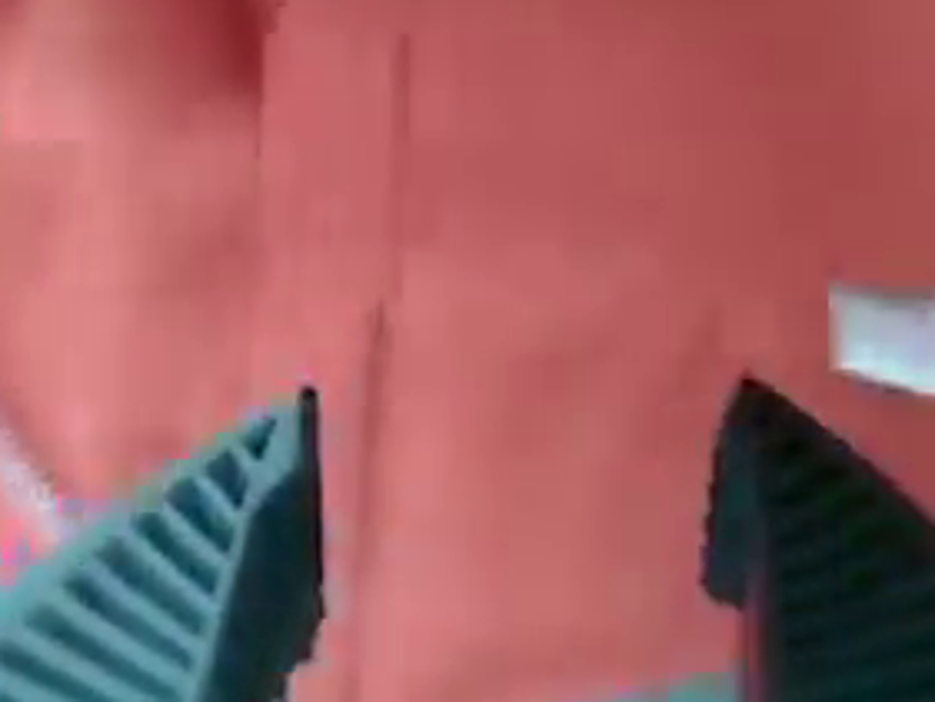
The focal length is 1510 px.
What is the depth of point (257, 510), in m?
0.111
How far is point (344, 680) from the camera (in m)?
0.206
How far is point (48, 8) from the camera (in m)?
0.177
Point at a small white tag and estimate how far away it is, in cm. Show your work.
Position in the image: (896, 341)
Endpoints: (893, 389), (899, 292)
Size in the image = sqrt((899 - 893)^2 + (389 - 292)^2) = 97 px
Actual size ≈ 1.3 cm
Distance = focal length * actual size / size in the image = 1510 * 1.3 / 97 = 20.2 cm
